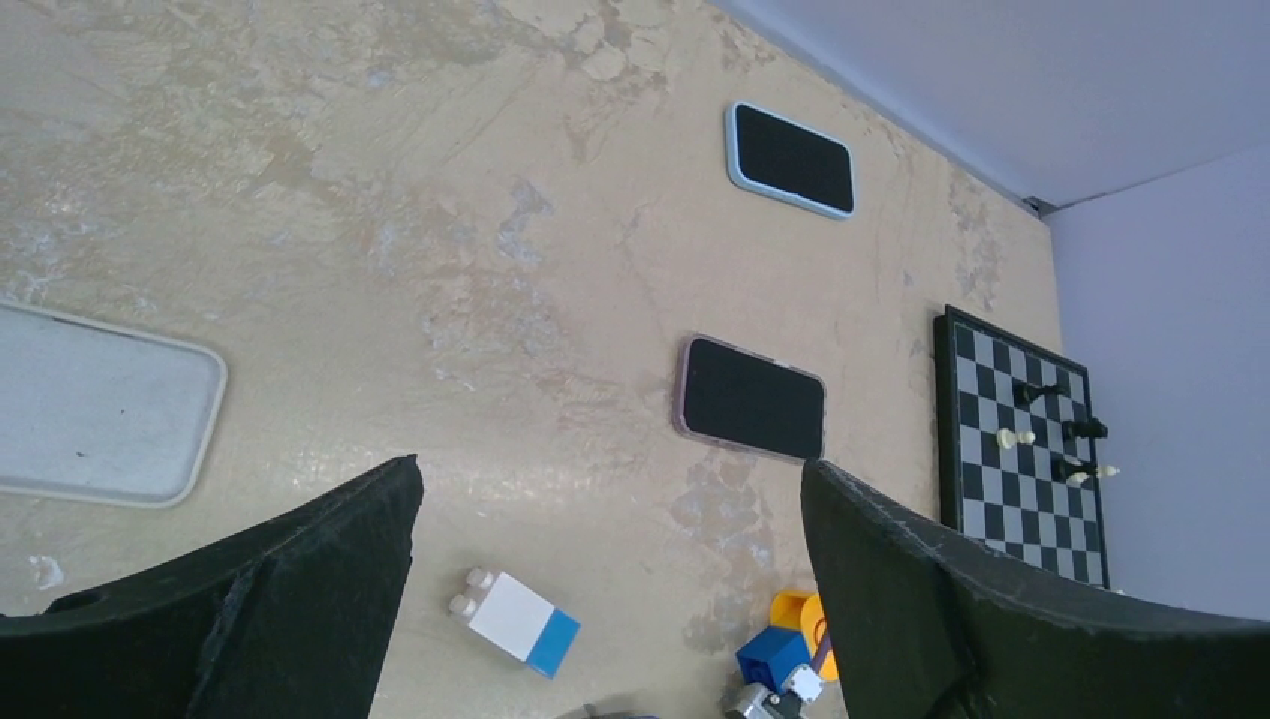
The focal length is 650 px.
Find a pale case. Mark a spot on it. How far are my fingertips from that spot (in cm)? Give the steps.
Where the fingertips would meet: pixel (610, 471), depth ≈ 14.8 cm
Pale case: pixel (96, 405), depth ≈ 27.8 cm
Ahead = object depth − fingertip depth = 27.8 − 14.8 = 13.0 cm
Right of the fingertips ≈ -23.2 cm
Down from the fingertips ≈ -0.7 cm
Straight-line distance = √(ahead² + right² + down²) = √(13.0² + (-23.2)² + (-0.7)²) = 26.6 cm
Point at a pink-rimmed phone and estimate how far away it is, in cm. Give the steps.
Position in the image: (751, 399)
Opposite edges: (738, 449), (763, 356)
Size in pixels = √((763 − 738)² + (449 − 356)²) = 96 px
Actual size ≈ 7.8 cm
Distance = focal length × actual size / size in pixels = 650 × 7.8 / 96 = 52.8 cm
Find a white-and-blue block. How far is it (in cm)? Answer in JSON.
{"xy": [518, 619], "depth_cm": 33.8}
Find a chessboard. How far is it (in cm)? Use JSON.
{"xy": [996, 510], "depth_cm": 63.8}
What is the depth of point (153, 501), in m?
0.284
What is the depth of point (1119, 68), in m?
0.636
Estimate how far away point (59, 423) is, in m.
0.270
